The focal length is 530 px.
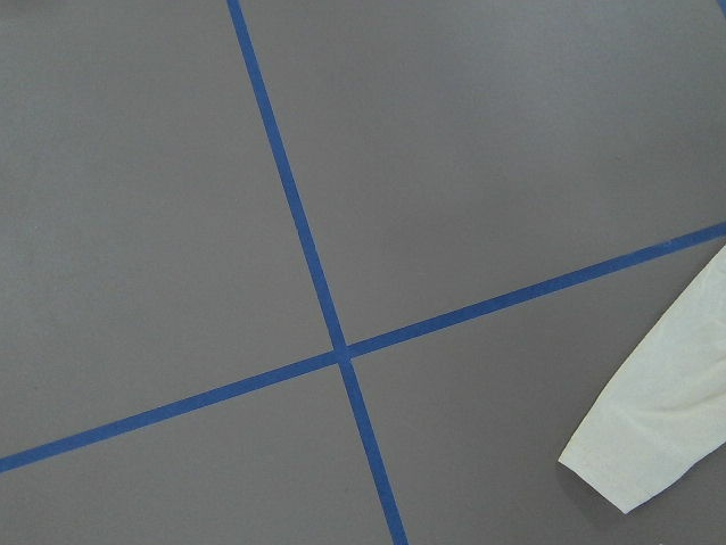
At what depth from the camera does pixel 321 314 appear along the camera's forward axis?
400mm

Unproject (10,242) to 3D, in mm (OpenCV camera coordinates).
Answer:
(-277, -23, 415)

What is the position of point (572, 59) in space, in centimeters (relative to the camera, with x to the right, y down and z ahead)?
(17.4, -17.7, 44.0)

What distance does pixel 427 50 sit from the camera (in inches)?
17.45

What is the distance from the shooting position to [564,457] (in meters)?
0.371

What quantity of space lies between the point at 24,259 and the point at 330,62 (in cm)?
29.1

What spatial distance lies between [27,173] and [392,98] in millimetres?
301

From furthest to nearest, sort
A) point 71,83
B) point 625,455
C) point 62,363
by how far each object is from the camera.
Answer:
point 71,83, point 62,363, point 625,455

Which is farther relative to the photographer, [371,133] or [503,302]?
[371,133]

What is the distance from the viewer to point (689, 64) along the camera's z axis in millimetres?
438

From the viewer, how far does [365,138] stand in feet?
1.405

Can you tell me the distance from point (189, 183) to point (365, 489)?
0.884 ft

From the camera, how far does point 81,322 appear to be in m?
0.402

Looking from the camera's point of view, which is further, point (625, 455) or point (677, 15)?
point (677, 15)

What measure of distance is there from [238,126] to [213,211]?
2.89 inches

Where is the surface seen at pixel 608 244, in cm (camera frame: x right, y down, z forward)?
(18.9, -2.2, 40.8)

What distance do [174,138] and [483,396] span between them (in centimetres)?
31.6

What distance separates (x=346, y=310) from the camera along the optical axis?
1.315 ft

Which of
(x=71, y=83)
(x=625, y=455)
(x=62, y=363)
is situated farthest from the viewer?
(x=71, y=83)

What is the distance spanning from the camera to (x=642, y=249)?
1.335 feet

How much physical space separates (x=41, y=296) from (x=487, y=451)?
355 millimetres

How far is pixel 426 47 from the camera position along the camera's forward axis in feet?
1.455

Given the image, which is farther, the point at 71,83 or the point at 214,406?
the point at 71,83
